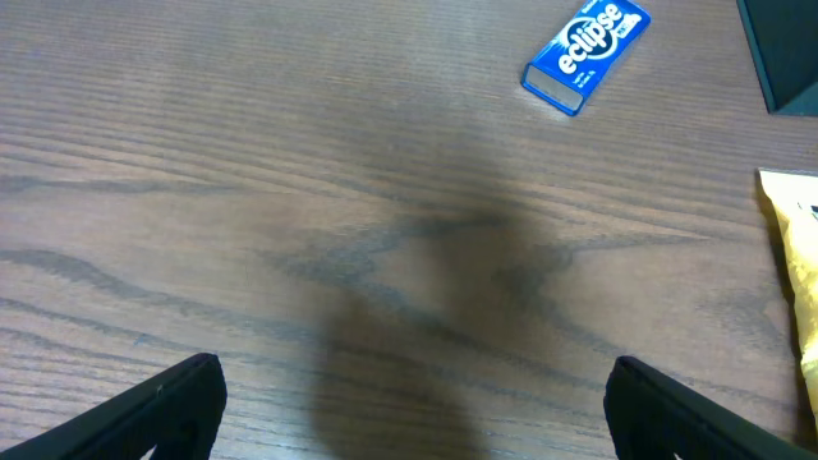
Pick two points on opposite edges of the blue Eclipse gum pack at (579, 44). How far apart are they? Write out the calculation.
Actual size ≈ 3.4 cm
Endpoints: (562, 31), (608, 68)
Size in the image = sqrt((608 - 562)^2 + (68 - 31)^2) = 59 px
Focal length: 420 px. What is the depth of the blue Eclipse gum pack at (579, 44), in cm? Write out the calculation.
Distance from the camera = focal length * actual size / size in the image = 420 * 3.4 / 59 = 24.2 cm
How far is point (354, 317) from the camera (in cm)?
19.9
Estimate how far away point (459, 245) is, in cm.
21.2
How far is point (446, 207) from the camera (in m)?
0.220
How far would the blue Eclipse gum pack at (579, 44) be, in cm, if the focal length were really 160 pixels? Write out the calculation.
Distance from the camera = focal length * actual size / size in the image = 160 * 3.4 / 59 = 9.2 cm
